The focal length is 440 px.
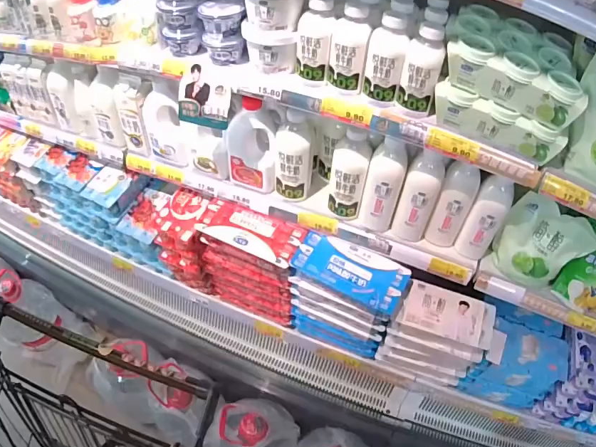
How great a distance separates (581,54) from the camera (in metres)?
0.589

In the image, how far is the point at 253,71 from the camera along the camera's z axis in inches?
29.91

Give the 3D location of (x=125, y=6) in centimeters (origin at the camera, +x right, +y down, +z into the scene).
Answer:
(-35.1, -44.7, 76.4)

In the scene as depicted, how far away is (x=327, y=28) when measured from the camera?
673 millimetres

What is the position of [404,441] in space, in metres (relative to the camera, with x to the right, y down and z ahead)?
(0.313, 0.639, 1.145)

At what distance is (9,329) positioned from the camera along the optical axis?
4.411 ft

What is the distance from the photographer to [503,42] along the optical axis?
618mm

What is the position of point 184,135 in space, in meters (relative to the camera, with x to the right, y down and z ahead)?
(-0.261, -0.204, 0.979)

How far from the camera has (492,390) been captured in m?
1.016

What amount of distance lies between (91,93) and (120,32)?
22.6 cm

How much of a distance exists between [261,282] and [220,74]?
1.752 feet

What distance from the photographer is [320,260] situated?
935 mm

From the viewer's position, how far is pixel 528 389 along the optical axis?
38.67 inches

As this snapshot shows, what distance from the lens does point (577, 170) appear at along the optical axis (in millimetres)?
633
